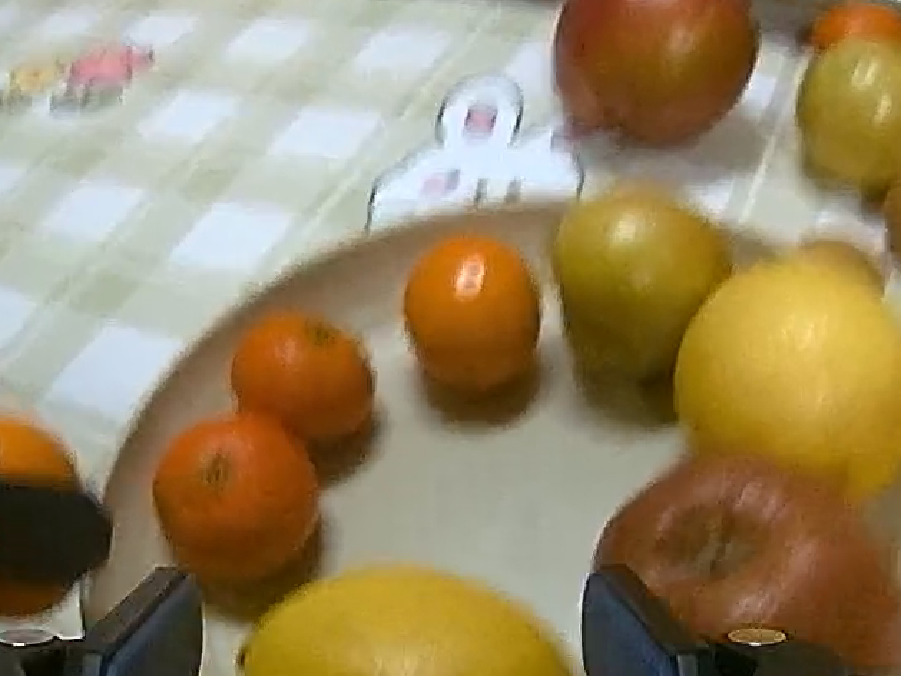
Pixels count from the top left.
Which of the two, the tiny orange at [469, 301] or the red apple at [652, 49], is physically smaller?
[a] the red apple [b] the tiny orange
b
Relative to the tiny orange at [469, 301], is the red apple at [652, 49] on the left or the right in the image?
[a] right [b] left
a
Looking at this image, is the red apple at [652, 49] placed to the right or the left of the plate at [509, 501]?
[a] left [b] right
b
